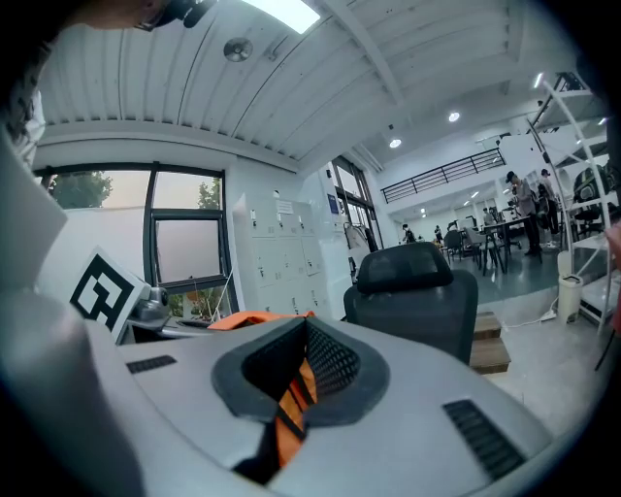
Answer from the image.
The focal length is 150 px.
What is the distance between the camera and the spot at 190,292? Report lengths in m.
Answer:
I'd estimate 1.374 meters.
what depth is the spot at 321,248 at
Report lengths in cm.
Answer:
Around 185.0 centimeters.
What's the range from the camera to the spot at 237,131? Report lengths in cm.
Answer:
That's 152.7 centimeters.
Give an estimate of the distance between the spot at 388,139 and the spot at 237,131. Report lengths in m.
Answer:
Looks like 5.220 meters.
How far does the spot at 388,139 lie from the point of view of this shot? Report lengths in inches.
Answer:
I'd estimate 166.4 inches.
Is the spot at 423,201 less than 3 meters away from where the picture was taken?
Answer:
No.
